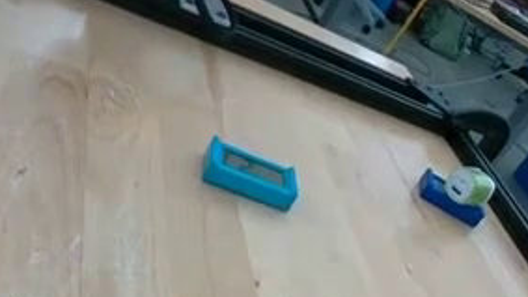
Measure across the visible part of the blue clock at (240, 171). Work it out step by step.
True span ≈ 6.4 cm
Edge pixels: (206, 157), (297, 195)
Span in pixels = sqrt((297 - 206)^2 + (195 - 157)^2) = 99 px
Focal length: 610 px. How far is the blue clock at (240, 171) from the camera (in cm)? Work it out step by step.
Depth = focal length * true span / span in pixels = 610 * 6.4 / 99 = 39.4 cm
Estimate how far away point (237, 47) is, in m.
0.563
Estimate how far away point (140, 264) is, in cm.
30.8
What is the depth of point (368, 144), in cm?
57.6
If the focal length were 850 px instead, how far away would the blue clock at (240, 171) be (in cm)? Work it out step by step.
Depth = focal length * true span / span in pixels = 850 * 6.4 / 99 = 54.9 cm
